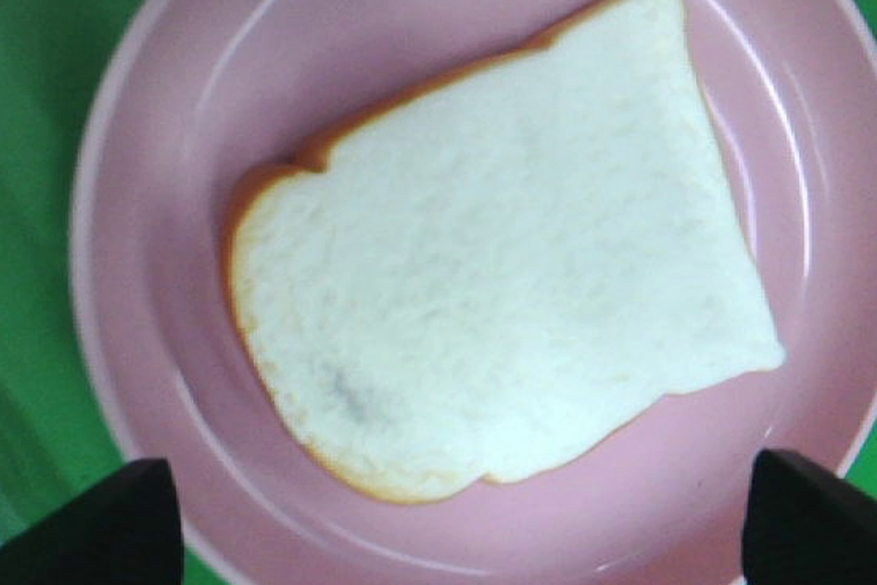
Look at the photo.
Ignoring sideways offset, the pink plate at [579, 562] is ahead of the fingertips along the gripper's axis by 0.082 meters.
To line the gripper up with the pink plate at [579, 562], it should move 0.035 meters to the right and 0.077 meters down.
